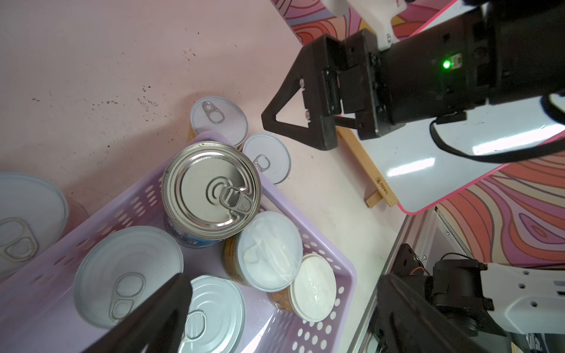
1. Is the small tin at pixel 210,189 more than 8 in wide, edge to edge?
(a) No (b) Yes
a
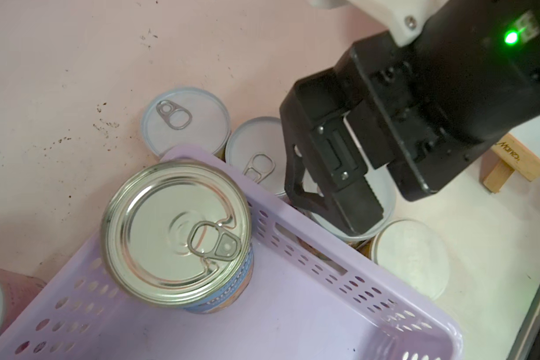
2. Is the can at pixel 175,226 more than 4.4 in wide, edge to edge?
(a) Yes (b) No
b
